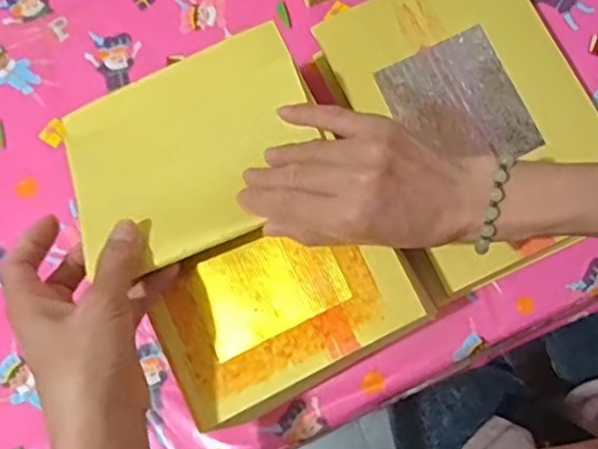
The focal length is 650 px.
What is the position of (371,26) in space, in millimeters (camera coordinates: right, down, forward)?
(58, -152, 496)

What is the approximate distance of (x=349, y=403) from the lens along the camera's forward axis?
1.565ft

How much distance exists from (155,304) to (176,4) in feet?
0.927

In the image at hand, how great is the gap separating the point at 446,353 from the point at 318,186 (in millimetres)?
188

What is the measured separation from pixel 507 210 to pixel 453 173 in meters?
0.038

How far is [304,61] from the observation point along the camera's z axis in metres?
0.542

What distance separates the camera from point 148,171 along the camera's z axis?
1.423 ft

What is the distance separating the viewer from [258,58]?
44.6 centimetres

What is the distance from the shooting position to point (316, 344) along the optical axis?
0.400m

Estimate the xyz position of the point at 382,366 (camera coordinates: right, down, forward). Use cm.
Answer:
(6.4, 10.5, 47.6)

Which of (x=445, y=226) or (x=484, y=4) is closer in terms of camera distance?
(x=445, y=226)

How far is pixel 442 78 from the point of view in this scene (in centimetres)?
47.7

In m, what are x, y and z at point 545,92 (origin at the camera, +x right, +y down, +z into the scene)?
(0.183, -0.098, 0.454)

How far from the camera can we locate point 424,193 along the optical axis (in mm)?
360

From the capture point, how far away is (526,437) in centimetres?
51.3

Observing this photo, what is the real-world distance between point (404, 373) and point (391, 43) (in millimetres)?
249

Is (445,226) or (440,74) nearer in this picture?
(445,226)

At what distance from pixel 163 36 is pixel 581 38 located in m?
0.348

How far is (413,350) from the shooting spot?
0.471m

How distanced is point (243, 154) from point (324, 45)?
134 millimetres

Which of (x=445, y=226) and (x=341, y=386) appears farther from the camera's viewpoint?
(x=341, y=386)
